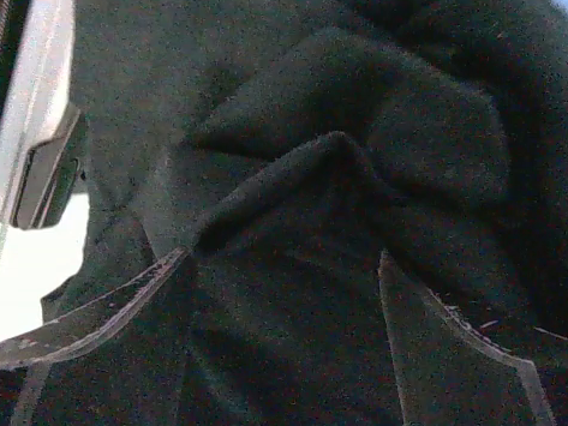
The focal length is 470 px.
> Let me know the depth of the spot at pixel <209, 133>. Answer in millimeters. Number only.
136
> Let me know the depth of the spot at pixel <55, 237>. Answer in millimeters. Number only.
269
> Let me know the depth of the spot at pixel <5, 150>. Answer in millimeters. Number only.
216
